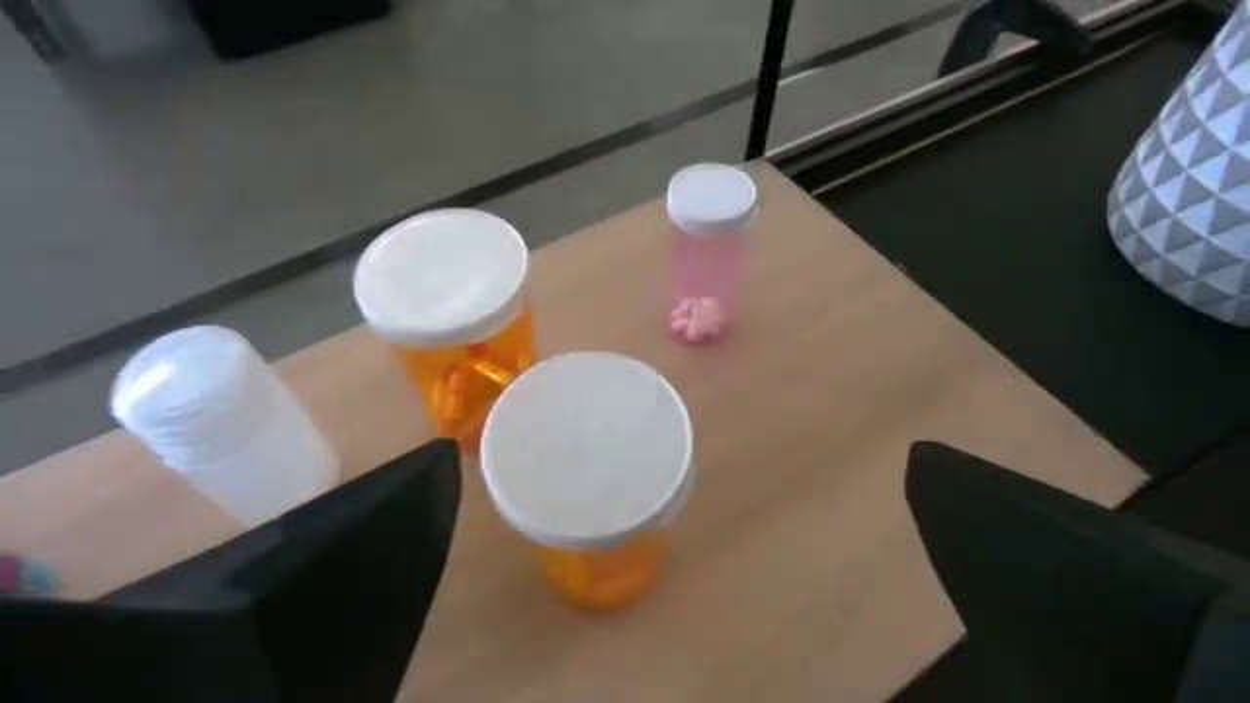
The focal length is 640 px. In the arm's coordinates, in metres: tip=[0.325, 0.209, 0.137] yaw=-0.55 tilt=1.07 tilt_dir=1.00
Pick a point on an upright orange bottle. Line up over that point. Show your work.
Upright orange bottle: pixel (588, 469)
Going straight down, the gripper lands at: (678, 521)
Offset right in the picture: about -0.018 m
Offset up in the picture: about 0.010 m
Picture right, in the arm's axes = (cos(yaw), sin(yaw)) = (cos(-0.55), sin(-0.55)) = (0.853, -0.523)
Picture up, in the arm's axes = (-sin(yaw), cos(yaw)) = (0.523, 0.853)
Move = offset right * picture right + offset up * picture up = -0.018 * (0.853, -0.523) + 0.010 * (0.523, 0.853) = (-0.010, 0.018) m
New position = tip + move = (0.325, 0.209) + (-0.010, 0.018) = (0.315, 0.227) m
Distance to move = sqrt((-0.010)^2 + 0.018^2) = 0.021 m
Lined up to begin with (within 0.02 m)? 0.021 >= 0.02, so no
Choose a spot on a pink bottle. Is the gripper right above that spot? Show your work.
Pink bottle: pixel (708, 256)
Going straight down, the gripper lands at: (678, 521)
Offset right in the picture: about 0.016 m
Offset up in the picture: about 0.095 m
Picture right, in the arm's axes = (cos(yaw), sin(yaw)) = (cos(-0.55), sin(-0.55)) = (0.853, -0.523)
Picture up, in the arm's axes = (-sin(yaw), cos(yaw)) = (0.523, 0.853)
Move = offset right * picture right + offset up * picture up = 0.016 * (0.853, -0.523) + 0.095 * (0.523, 0.853) = (0.063, 0.073) m
New position = tip + move = (0.325, 0.209) + (0.063, 0.073) = (0.388, 0.282) m
Distance to move = sqrt(0.063^2 + 0.073^2) = 0.096 m
Lined up (within 0.02 m)? 0.096 >= 0.02, so no
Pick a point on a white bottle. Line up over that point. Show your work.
White bottle: pixel (206, 413)
Going straight down, the gripper lands at: (678, 521)
Offset right in the picture: about -0.110 m
Offset up in the picture: about 0.030 m
Picture right, in the arm's axes = (cos(yaw), sin(yaw)) = (cos(-0.55), sin(-0.55)) = (0.853, -0.523)
Picture up, in the arm's axes = (-sin(yaw), cos(yaw)) = (0.523, 0.853)
Move = offset right * picture right + offset up * picture up = -0.110 * (0.853, -0.523) + 0.030 * (0.523, 0.853) = (-0.078, 0.083) m
New position = tip + move = (0.325, 0.209) + (-0.078, 0.083) = (0.247, 0.292) m
Distance to move = sqrt((-0.078)^2 + 0.083^2) = 0.114 m
Lined up to begin with (within 0.02 m)? 0.114 >= 0.02, so no
